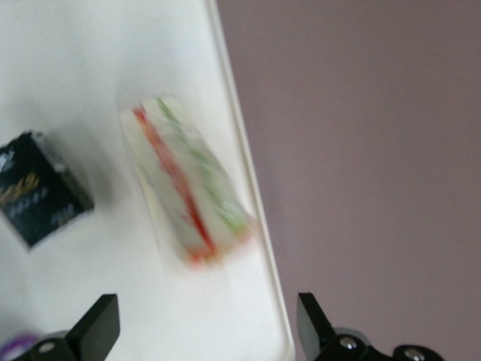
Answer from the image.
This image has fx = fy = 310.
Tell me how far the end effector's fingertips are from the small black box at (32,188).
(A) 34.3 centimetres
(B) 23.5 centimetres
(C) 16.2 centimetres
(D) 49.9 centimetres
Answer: C
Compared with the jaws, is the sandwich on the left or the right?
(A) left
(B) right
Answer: A
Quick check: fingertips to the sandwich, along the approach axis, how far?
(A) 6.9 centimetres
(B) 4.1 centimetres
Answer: A
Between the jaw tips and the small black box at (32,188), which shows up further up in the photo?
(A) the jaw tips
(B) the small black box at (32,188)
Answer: B
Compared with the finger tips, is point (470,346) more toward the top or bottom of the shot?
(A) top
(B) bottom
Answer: B
